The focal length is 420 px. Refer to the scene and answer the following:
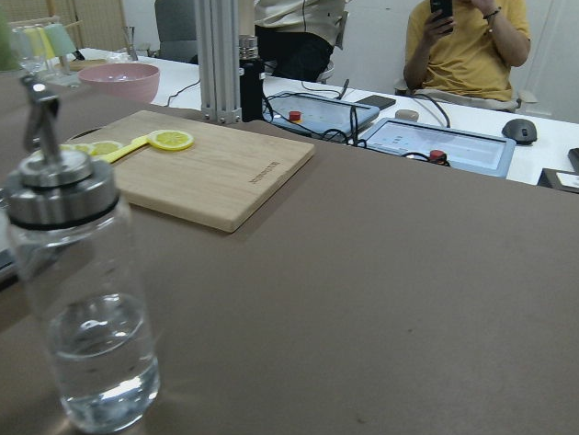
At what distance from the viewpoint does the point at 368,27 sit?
235.9 cm

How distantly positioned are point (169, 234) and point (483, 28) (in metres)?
1.740

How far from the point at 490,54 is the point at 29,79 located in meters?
1.895

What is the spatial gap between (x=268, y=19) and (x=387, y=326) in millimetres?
1556

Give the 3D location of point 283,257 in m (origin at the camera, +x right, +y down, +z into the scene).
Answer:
(-0.006, 0.041, 0.428)

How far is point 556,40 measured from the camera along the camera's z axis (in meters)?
1.998

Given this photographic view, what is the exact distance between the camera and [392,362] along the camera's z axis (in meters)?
0.323

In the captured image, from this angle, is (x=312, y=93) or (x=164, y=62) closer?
(x=312, y=93)

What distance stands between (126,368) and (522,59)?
77.15 inches

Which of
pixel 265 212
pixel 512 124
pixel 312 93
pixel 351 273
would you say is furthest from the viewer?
pixel 312 93

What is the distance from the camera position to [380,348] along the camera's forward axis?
1.097 ft

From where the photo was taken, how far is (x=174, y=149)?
0.596m

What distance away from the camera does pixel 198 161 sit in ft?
1.889

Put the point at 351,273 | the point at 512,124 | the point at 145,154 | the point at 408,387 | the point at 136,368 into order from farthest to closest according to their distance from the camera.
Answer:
the point at 512,124 → the point at 145,154 → the point at 351,273 → the point at 408,387 → the point at 136,368

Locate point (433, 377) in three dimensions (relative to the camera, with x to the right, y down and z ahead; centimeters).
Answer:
(10.6, 11.8, 31.2)

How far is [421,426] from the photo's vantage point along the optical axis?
0.919 ft

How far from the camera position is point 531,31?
2.029 metres

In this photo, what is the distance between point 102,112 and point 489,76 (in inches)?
60.71

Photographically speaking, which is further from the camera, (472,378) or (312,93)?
(312,93)

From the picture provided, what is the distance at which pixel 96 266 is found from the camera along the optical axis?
220 millimetres

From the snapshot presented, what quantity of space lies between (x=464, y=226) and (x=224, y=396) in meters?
0.332

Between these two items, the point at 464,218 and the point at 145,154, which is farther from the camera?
the point at 145,154

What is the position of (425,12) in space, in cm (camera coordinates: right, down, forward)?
(58.4, -88.3, 182.3)
